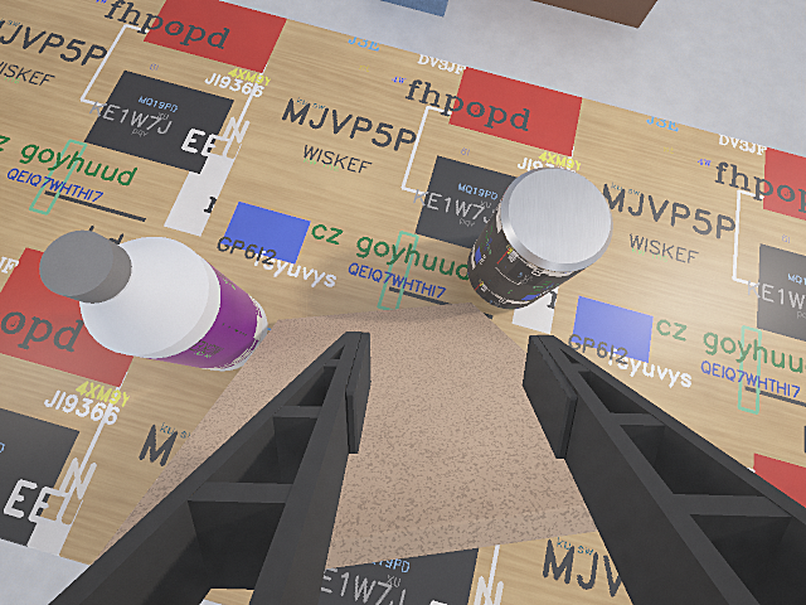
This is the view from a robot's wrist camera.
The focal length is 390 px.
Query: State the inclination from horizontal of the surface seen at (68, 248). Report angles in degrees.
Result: 0°.
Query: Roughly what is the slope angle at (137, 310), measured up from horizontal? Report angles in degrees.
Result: 57°.
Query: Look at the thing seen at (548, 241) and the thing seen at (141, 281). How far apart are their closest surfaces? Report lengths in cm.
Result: 17.8 cm.
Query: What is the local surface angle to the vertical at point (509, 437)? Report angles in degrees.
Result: 28°.
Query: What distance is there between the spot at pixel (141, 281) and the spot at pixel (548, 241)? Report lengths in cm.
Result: 22.5 cm.
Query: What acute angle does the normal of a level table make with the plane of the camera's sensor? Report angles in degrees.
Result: 75°.
